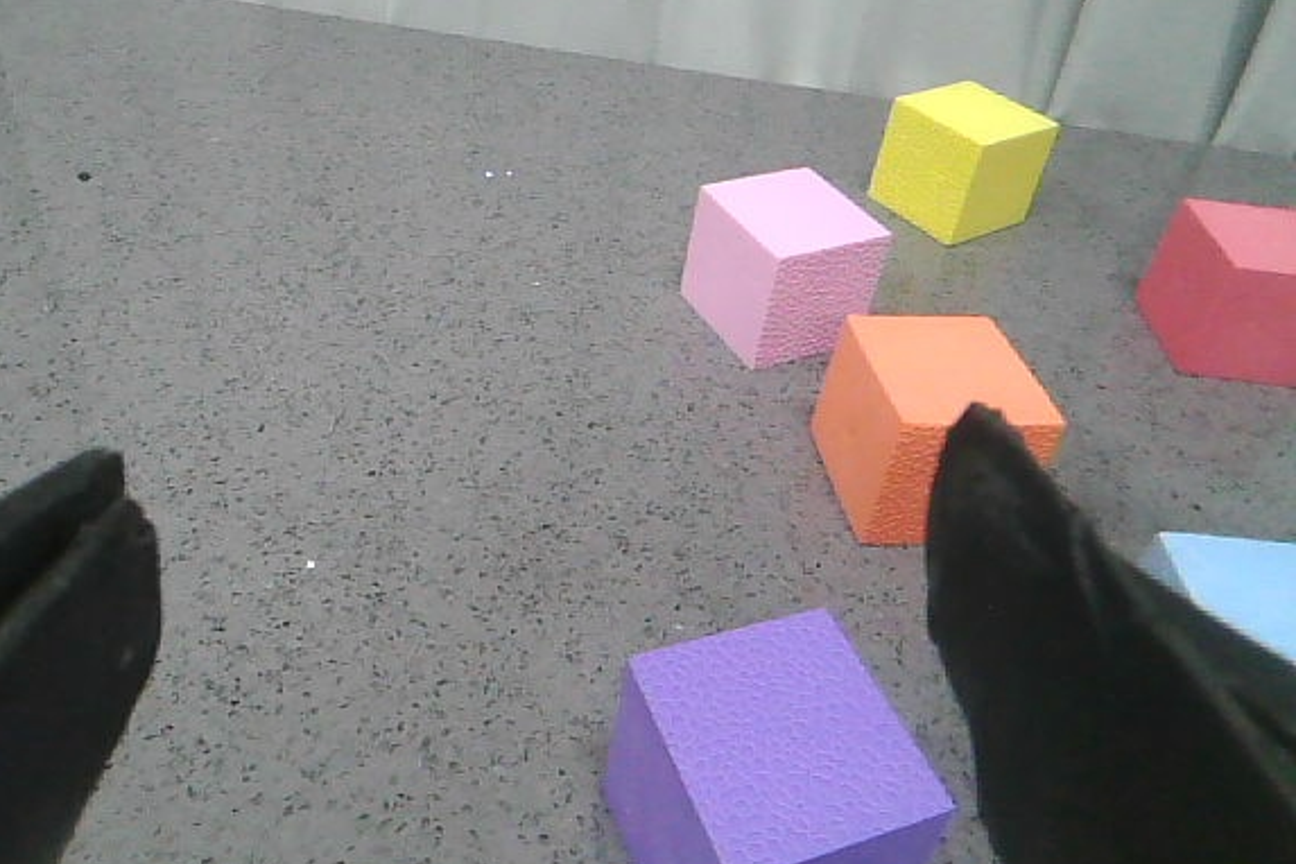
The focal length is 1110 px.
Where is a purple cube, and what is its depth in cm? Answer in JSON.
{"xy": [774, 758], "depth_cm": 26.6}
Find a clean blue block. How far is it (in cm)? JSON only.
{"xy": [1231, 591], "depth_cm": 32.7}
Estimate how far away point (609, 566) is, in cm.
38.6
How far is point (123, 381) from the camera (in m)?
0.438
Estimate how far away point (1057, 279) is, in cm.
57.4
